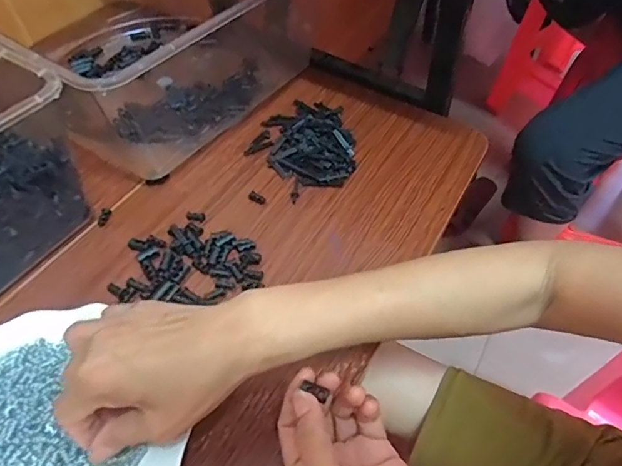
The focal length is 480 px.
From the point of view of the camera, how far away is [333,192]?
492 millimetres

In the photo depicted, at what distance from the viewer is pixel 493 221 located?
1039 mm

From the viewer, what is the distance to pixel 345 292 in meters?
0.32

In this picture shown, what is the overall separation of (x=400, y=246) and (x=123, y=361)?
0.828ft

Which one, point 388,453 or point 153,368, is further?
point 388,453

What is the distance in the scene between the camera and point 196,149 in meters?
0.53

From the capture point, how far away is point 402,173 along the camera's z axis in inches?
19.86

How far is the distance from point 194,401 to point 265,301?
6.8cm

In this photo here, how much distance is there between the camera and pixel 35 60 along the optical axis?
1.282ft

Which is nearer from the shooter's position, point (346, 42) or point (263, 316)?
point (263, 316)

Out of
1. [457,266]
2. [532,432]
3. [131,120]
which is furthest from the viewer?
[131,120]

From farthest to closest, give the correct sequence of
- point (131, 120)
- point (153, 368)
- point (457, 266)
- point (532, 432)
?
point (131, 120) > point (532, 432) > point (457, 266) > point (153, 368)

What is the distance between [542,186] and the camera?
0.63 metres

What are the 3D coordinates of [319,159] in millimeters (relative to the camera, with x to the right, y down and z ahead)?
(11, -77, 501)

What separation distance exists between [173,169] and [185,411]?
0.28m

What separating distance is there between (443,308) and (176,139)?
1.117 ft

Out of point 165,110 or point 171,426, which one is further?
point 165,110

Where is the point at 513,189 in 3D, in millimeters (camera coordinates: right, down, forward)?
(302, -65, 680)

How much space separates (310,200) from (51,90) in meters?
0.23

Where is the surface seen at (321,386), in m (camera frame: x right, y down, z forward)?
(0.008, 0.099, 0.319)

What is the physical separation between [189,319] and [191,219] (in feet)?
0.59

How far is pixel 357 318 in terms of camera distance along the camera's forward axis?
1.028 ft

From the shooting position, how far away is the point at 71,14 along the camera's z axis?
0.68 meters
